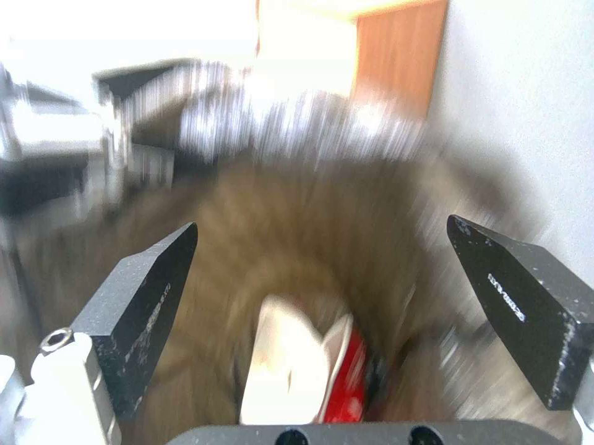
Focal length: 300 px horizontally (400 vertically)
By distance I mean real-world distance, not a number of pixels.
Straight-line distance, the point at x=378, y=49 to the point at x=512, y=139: 0.347 meters.
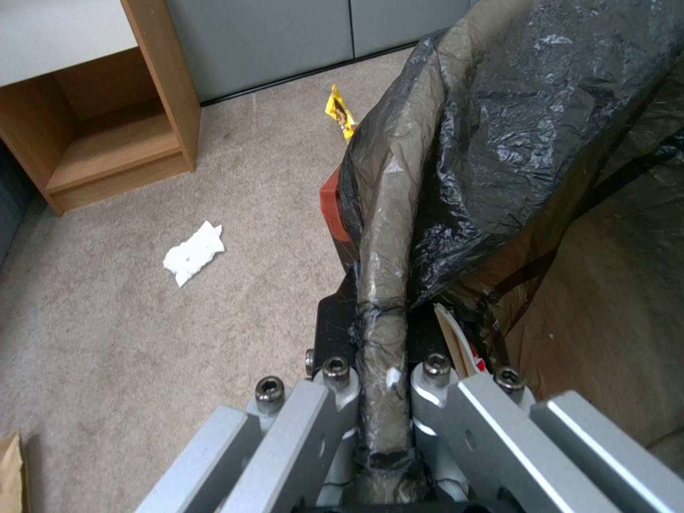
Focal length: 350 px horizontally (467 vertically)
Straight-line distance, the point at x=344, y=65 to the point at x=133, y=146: 0.714 meters.
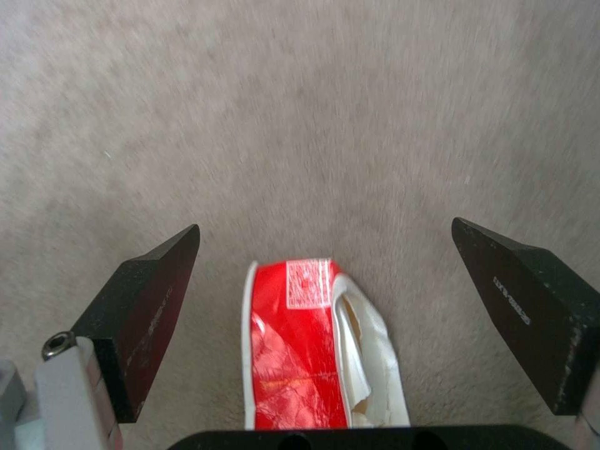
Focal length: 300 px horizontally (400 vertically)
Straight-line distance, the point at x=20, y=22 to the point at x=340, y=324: 0.493 meters.
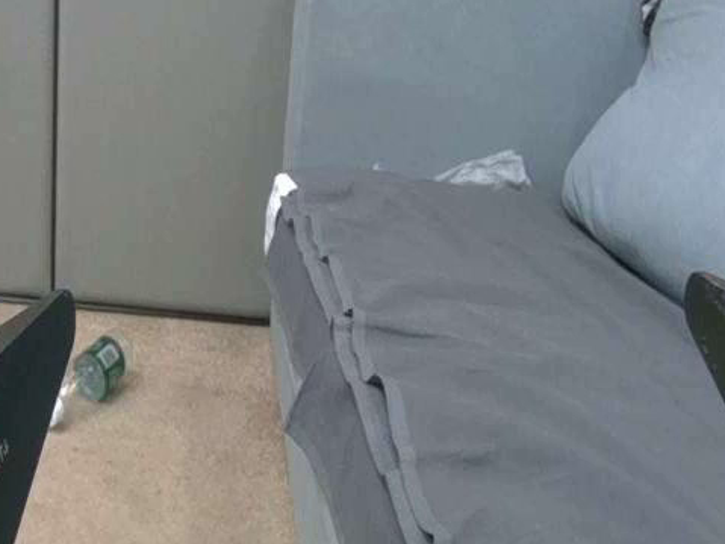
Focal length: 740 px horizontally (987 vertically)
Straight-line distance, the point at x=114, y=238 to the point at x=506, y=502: 1.058 meters.
